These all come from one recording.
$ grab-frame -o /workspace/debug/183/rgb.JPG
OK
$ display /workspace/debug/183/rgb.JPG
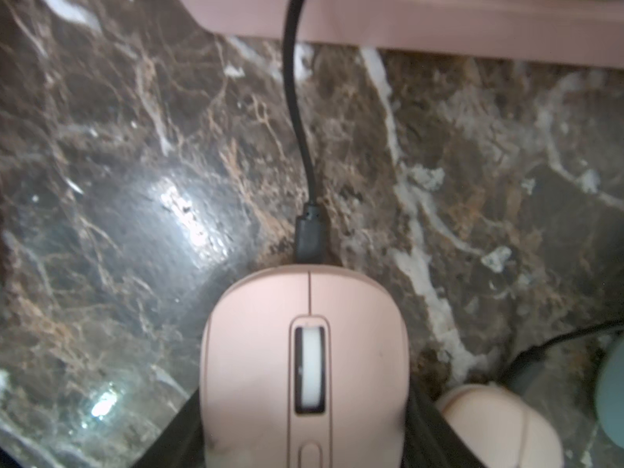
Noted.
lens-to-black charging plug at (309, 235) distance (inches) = 3.4
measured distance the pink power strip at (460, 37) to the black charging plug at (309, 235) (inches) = 2.8
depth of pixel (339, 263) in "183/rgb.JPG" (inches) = 3.6
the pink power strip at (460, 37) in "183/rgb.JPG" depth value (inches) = 3.0
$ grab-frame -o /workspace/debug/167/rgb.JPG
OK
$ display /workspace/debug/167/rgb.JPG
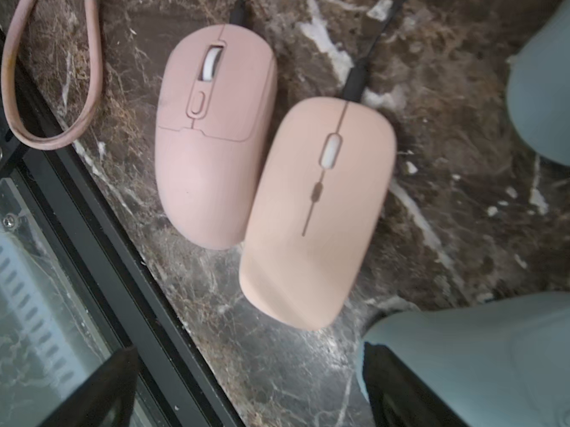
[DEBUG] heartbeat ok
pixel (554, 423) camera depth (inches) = 4.6
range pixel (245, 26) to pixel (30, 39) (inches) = 6.5
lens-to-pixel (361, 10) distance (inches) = 5.5
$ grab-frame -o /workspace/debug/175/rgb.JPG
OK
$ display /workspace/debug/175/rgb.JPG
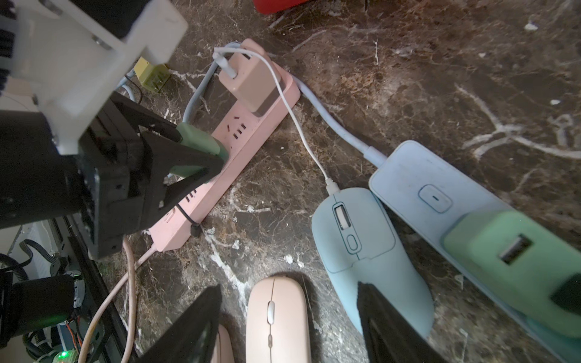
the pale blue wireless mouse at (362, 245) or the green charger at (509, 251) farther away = pale blue wireless mouse
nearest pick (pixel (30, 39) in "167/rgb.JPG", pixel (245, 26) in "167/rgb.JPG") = pixel (245, 26) in "167/rgb.JPG"
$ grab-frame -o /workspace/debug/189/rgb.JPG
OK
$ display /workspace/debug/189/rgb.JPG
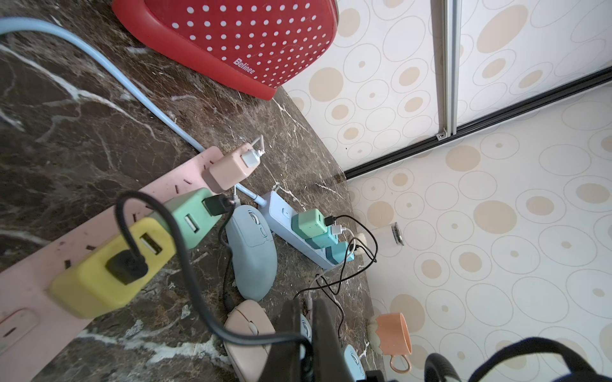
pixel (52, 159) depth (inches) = 5.7
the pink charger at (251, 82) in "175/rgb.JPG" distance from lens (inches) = 6.4
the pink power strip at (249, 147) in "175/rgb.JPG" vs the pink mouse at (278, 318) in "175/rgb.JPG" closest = pink mouse
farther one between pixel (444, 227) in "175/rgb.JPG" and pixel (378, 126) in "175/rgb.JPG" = pixel (378, 126) in "175/rgb.JPG"
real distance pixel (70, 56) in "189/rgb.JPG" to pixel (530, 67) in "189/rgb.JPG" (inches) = 40.3
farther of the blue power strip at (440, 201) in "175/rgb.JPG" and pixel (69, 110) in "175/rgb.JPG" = blue power strip at (440, 201) in "175/rgb.JPG"
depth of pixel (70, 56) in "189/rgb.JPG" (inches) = 6.8
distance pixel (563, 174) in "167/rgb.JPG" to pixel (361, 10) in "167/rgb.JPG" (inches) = 4.4
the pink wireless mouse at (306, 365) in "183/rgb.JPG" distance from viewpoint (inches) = 2.6
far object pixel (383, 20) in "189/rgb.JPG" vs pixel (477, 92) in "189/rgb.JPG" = pixel (477, 92) in "189/rgb.JPG"
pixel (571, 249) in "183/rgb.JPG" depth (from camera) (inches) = 3.8
